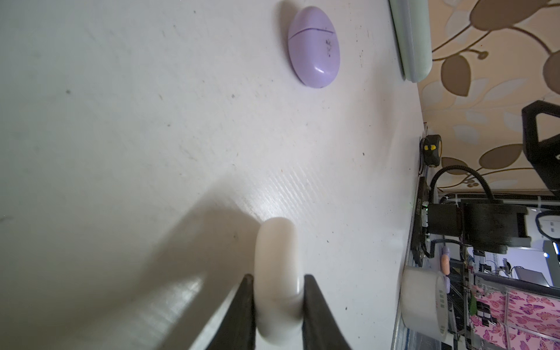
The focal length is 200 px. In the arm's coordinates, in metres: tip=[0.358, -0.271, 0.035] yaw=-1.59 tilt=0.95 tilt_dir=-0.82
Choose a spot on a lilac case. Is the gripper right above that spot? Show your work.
Lilac case: at (313, 49)
Spot straight below the gripper: (252, 276)
Gap right in the picture ≈ 0.027 m
Gap up in the picture ≈ 0.130 m
Picture right, in the arm's axes = (cos(yaw), sin(yaw)) = (cos(-1.59), sin(-1.59)) = (-0.019, -1.000)
Picture up, in the arm's axes = (-sin(yaw), cos(yaw)) = (1.000, -0.019)
Move = gap right * picture right + gap up * picture up = 0.027 * (-0.019, -1.000) + 0.130 * (1.000, -0.019) = (0.129, -0.029) m
New position = tip + move = (0.358, -0.271) + (0.129, -0.029) = (0.487, -0.300) m
Length of the move = sqrt(0.129^2 + (-0.029)^2) = 0.132 m
Lined up (within 0.02 m)? 0.132 >= 0.02, so no
